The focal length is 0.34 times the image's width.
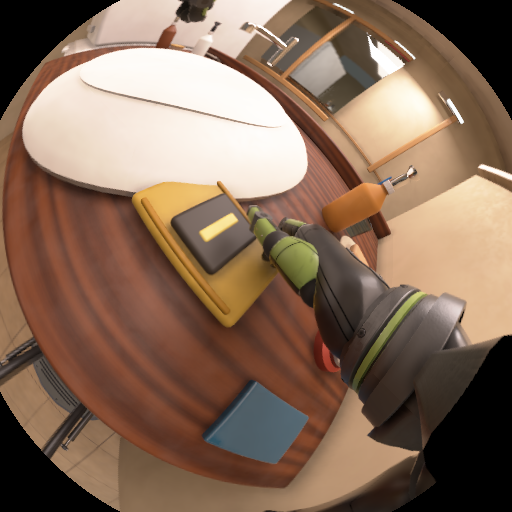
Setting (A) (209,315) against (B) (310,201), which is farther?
(B) (310,201)

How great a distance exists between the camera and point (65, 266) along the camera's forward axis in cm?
10.0

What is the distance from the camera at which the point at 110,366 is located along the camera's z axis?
0.101 meters

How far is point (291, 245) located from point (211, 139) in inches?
8.11

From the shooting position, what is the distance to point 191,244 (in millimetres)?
158

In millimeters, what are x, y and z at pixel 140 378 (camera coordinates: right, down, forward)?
(-112, 119, 114)

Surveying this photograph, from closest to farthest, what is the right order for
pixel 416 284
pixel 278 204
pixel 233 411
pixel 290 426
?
pixel 233 411 < pixel 290 426 < pixel 278 204 < pixel 416 284

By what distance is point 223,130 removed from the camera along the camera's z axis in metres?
0.217

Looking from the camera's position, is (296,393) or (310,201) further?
(310,201)

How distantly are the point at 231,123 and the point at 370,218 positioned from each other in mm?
748

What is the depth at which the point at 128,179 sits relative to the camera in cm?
14.7

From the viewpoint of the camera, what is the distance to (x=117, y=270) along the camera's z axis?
13.8 centimetres

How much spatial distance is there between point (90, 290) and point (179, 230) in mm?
114

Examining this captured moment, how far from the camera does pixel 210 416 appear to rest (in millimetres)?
133

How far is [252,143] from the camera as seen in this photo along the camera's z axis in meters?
0.257

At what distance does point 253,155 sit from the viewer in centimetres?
25.6

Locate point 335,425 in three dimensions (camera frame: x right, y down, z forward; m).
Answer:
(0.160, 0.340, 0.205)

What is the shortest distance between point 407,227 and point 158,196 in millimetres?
910

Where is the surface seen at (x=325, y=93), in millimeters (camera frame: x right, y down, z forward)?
(708, -1655, 1125)

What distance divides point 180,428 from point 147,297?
15.2 centimetres

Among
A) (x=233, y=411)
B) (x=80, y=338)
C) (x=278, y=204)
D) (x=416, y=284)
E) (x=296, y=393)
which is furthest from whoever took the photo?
(x=416, y=284)

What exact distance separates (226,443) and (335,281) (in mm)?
215

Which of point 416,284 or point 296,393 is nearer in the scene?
point 296,393
